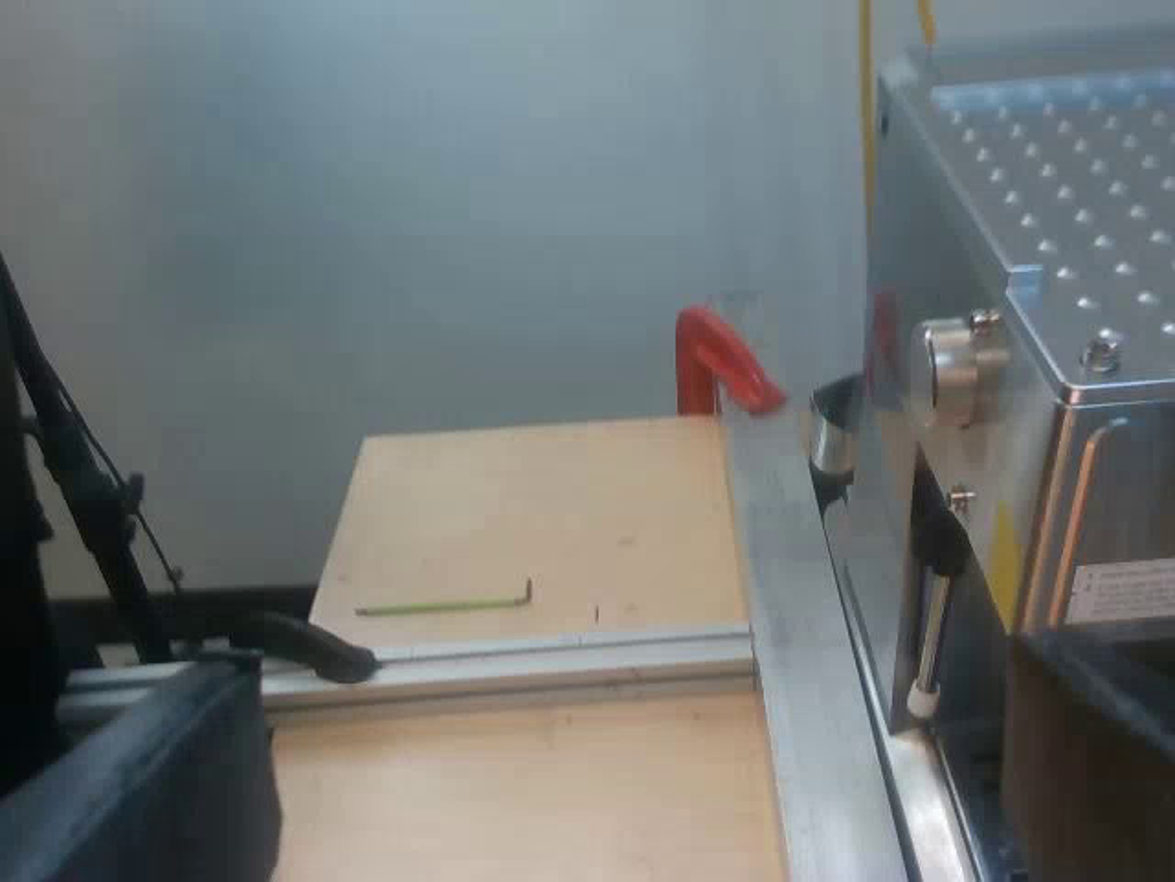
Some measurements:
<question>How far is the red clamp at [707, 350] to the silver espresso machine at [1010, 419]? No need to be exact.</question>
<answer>Approx. 47 cm.</answer>
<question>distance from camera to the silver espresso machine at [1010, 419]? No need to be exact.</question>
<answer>Approx. 34 cm.</answer>
